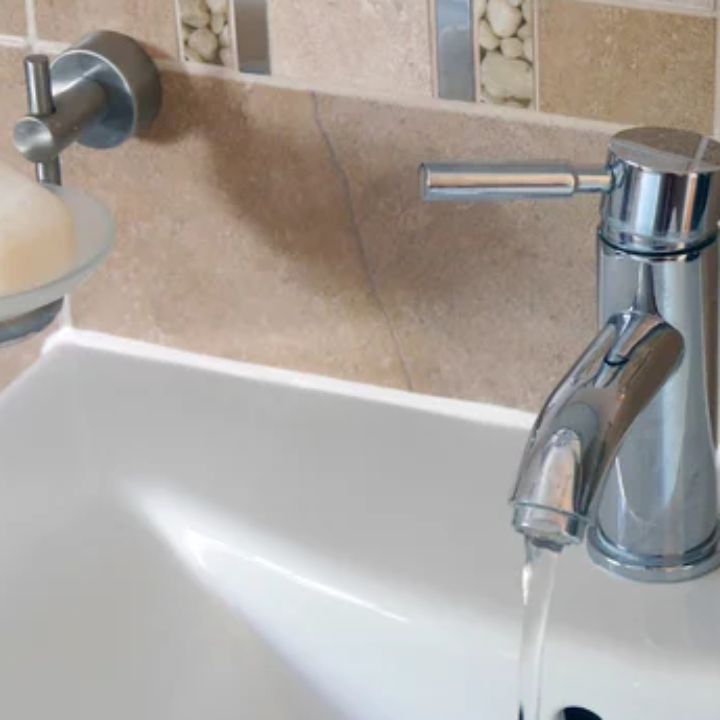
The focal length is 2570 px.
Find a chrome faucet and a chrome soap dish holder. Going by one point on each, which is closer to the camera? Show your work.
Chrome faucet: at (633, 366), depth ≈ 84.6 cm
Chrome soap dish holder: at (49, 128), depth ≈ 94.6 cm
Compare the depths: 84.6 < 94.6
Closer to the camera: chrome faucet
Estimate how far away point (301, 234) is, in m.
0.991
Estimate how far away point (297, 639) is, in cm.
94.6
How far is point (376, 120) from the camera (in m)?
0.951
